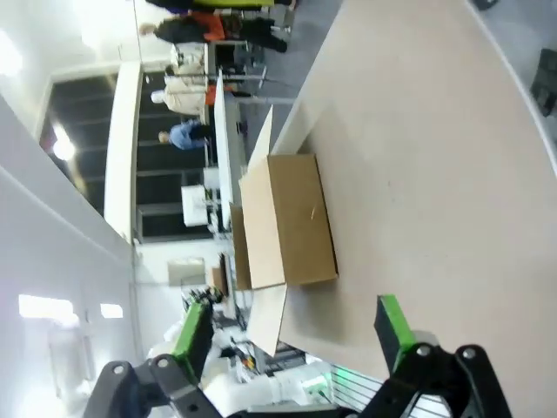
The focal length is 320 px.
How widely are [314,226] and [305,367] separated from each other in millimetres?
670

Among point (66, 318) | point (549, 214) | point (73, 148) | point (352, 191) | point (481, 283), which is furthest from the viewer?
point (73, 148)

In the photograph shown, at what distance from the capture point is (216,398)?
85.1cm

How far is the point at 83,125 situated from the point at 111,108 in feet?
1.984

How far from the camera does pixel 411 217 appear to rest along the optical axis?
357 millimetres

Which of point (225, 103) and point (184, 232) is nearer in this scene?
point (225, 103)

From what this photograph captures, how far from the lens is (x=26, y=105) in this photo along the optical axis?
3.420 m

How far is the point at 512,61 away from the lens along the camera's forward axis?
19.1 centimetres

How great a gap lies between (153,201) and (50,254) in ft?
10.948

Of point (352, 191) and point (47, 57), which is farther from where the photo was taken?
point (47, 57)

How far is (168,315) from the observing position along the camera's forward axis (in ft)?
17.737

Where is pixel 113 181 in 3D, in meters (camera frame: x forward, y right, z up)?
(4.937, -2.883, 0.613)

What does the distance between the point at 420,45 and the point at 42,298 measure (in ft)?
10.273

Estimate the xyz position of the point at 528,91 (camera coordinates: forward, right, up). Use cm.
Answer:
(18.2, 20.3, 10.1)

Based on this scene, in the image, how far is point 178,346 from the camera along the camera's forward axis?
0.104 metres

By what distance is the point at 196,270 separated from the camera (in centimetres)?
587.9

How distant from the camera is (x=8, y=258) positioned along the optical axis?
5.716 feet

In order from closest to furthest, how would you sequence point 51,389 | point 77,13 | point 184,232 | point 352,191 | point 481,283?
1. point 481,283
2. point 352,191
3. point 51,389
4. point 77,13
5. point 184,232

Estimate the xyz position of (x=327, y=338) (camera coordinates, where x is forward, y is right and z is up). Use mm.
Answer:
(634, 104, -260)

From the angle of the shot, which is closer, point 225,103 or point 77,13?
point 225,103

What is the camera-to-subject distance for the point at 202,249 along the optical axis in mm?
6014

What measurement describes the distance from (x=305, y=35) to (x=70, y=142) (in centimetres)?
441.4

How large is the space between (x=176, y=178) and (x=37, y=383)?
475.1 cm
